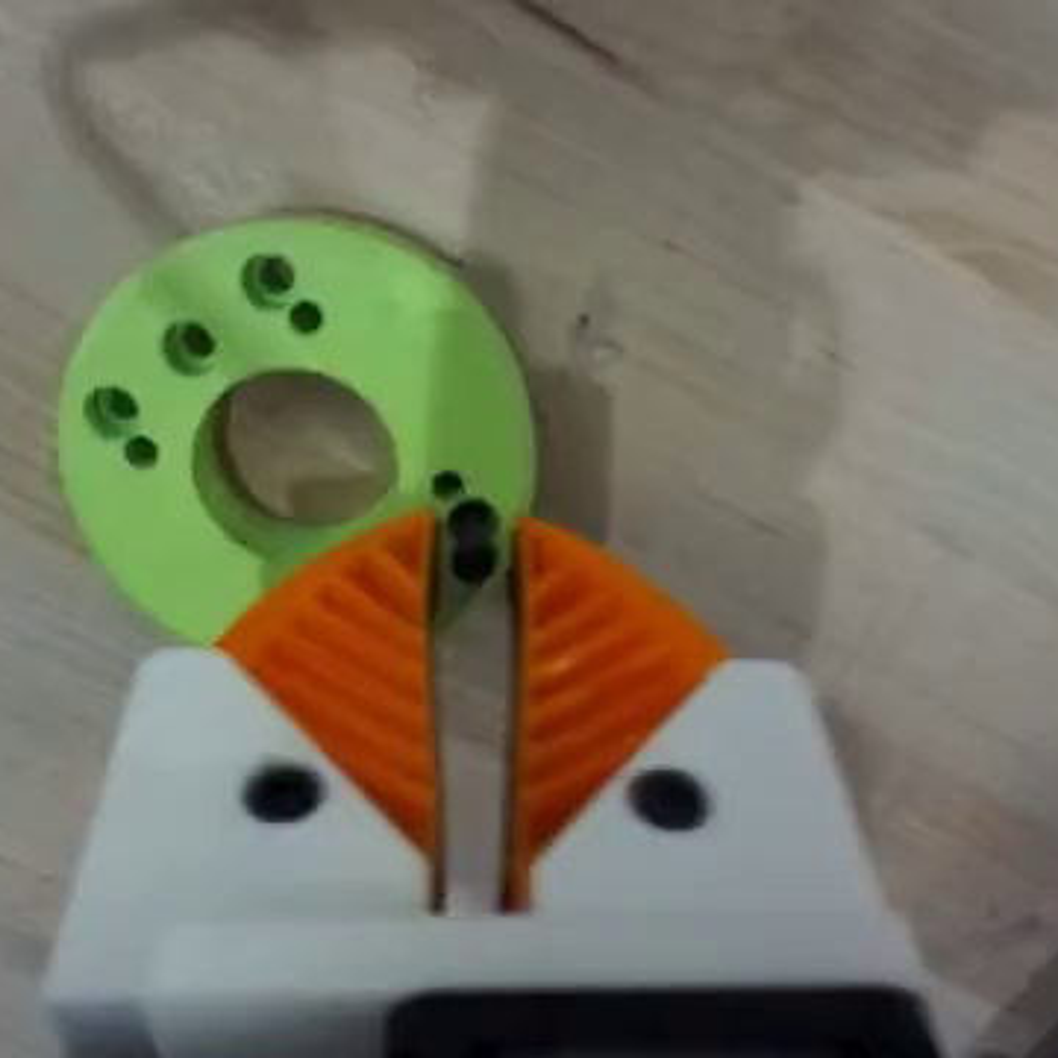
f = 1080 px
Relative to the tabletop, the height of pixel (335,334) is 2 cm.
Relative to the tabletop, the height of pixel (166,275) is 2 cm.
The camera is 21 cm above the tabletop.
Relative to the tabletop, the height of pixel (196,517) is 2 cm.
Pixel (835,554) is 0 cm above the tabletop.
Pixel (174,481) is 2 cm above the tabletop.
